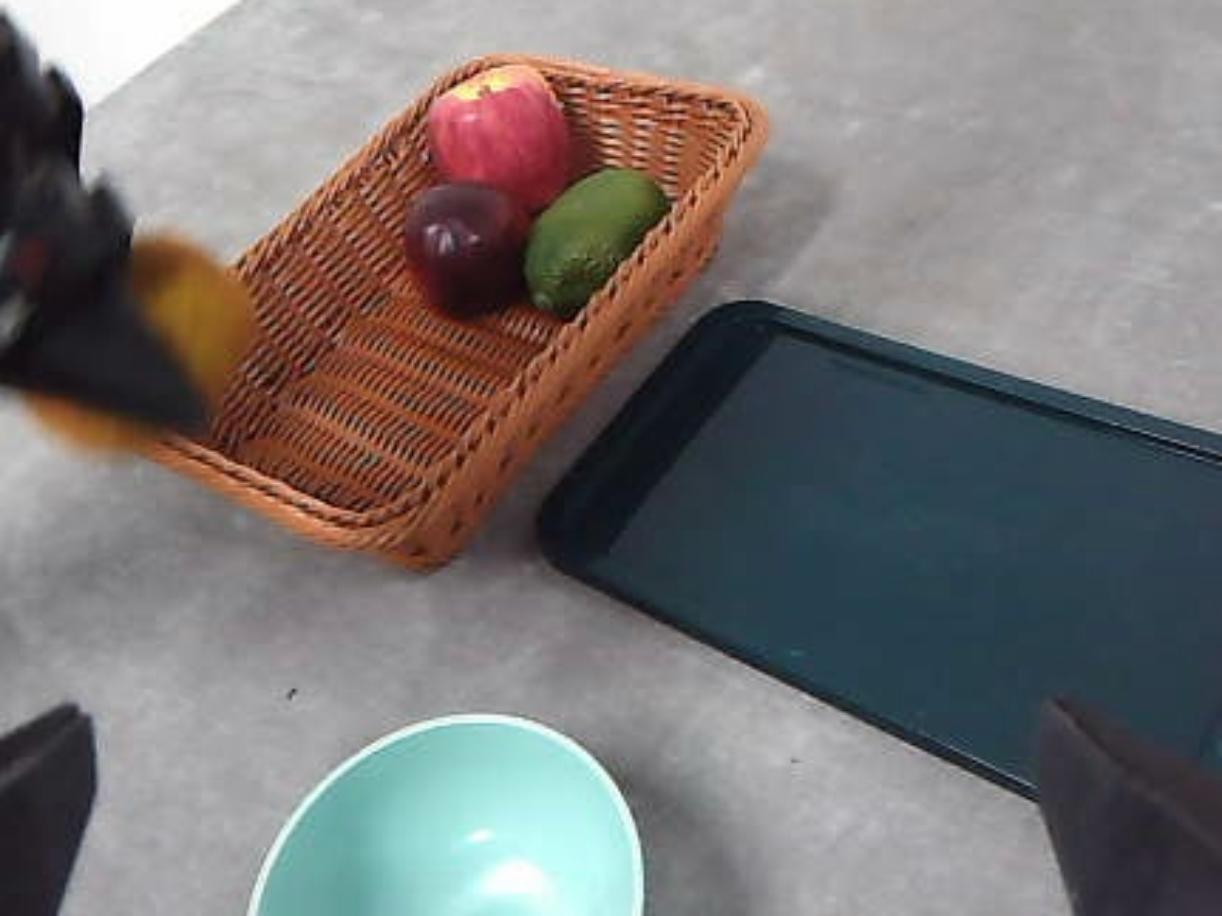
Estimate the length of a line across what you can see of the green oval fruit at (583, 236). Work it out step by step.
Physical size ≈ 7.5 cm
Opposite edges: (530, 295), (642, 174)
Size in pixels = √((642 - 530)² + (295 - 174)²) = 165 px
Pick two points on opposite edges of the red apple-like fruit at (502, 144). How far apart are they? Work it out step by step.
Physical size ≈ 6.5 cm
Opposite edges: (443, 174), (562, 114)
Size in pixels = √((562 - 443)² + (174 - 114)²) = 133 px
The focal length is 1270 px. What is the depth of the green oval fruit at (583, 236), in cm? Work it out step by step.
Distance = focal length · physical size / size in pixels = 1270 · 7.5 / 165 = 57.7 cm
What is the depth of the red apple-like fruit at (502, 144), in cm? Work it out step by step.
Distance = focal length · physical size / size in pixels = 1270 · 6.5 / 133 = 62.1 cm
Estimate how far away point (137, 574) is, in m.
0.569
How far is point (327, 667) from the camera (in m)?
0.508
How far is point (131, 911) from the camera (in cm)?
45.7
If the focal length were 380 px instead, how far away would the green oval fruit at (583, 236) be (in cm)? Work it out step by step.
Distance = focal length · physical size / size in pixels = 380 · 7.5 / 165 = 17.3 cm
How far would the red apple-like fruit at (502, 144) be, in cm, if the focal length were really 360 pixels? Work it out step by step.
Distance = focal length · physical size / size in pixels = 360 · 6.5 / 133 = 17.6 cm
